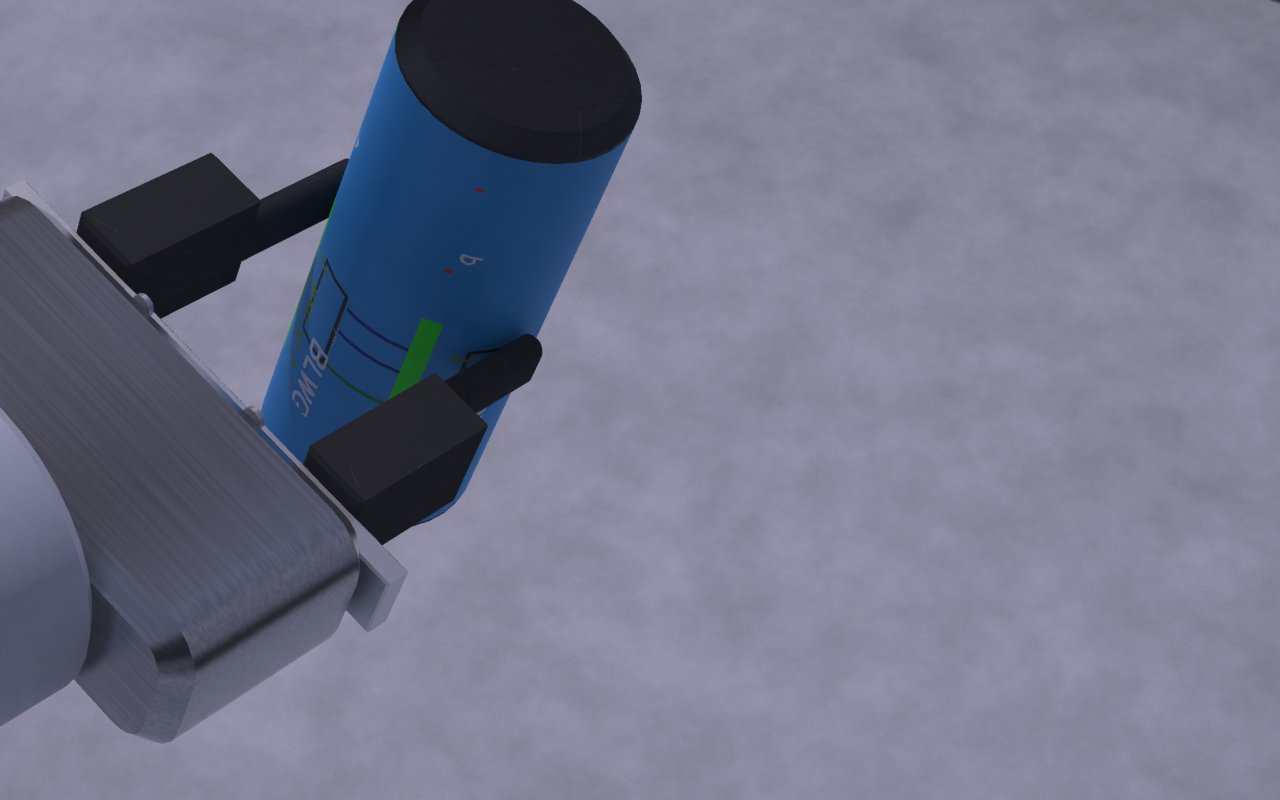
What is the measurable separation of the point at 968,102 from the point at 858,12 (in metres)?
0.118

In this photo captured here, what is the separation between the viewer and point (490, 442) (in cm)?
153.3

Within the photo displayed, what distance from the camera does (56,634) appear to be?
0.457 meters

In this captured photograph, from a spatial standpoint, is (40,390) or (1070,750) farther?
(1070,750)

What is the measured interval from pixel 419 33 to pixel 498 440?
3.378ft

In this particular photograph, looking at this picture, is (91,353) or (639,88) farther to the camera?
(639,88)

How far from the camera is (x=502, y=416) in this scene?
1546 millimetres

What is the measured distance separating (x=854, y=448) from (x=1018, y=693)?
0.197m

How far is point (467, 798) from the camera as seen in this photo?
1367mm

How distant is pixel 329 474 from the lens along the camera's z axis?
0.501 m

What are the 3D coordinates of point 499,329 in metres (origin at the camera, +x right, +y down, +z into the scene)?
(-0.030, -0.015, 0.545)

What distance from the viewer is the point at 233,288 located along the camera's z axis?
1616mm

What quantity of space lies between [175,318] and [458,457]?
3.633 ft

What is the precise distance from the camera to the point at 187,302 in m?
0.549

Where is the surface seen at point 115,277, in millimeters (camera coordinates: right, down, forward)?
(-108, -25, 520)

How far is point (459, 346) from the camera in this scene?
1.789 ft

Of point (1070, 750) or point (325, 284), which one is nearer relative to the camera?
point (325, 284)
